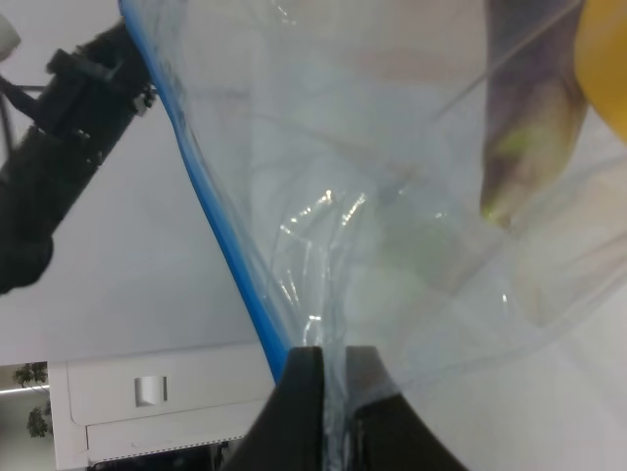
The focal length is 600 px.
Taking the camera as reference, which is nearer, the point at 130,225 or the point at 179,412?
the point at 130,225

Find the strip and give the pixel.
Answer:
[221, 232]

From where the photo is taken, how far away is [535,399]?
0.930 feet

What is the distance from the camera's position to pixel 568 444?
10.56 inches

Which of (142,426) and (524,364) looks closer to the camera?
(524,364)

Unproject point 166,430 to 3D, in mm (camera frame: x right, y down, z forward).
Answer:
(-353, 457, 1421)

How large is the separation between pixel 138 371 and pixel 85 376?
109 mm

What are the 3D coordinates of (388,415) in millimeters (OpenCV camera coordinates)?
(11, 27, 90)

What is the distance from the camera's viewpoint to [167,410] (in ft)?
4.562

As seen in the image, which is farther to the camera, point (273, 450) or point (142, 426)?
point (142, 426)

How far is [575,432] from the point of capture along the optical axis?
26.6 cm

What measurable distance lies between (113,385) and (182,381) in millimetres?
149

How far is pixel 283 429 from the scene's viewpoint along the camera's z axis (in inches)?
3.36

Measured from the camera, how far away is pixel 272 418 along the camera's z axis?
0.290 ft

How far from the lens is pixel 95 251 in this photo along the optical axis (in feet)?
2.302

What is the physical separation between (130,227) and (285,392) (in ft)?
2.109

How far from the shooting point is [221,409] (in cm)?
143.7
